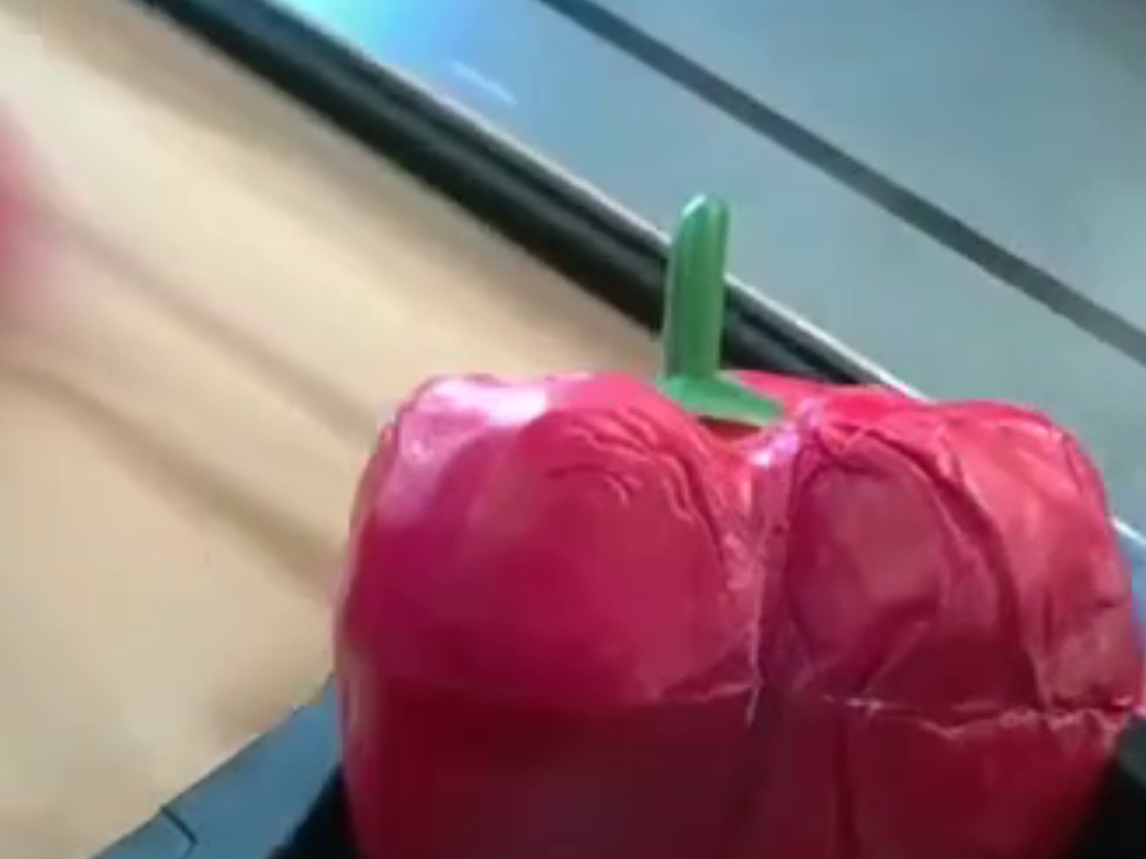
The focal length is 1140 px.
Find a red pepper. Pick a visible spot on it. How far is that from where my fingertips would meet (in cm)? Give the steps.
Where the fingertips would meet: at (729, 723), depth ≈ 10.9 cm
Red pepper: at (745, 658), depth ≈ 7.2 cm
Ahead = object depth - fingertip depth = 7.2 - 10.9 = -3.7 cm
Right of the fingertips ≈ -0.3 cm
Down from the fingertips ≈ -1.0 cm
Straight-line distance = sqrt(ahead^2 + right^2 + down^2) = sqrt((-3.7)^2 + (-0.3)^2 + (-1.0)^2) = 3.8 cm
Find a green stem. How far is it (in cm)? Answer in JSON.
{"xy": [707, 382], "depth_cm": 9.5}
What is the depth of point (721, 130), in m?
1.826
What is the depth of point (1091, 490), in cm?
8.4
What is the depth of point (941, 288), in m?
1.728
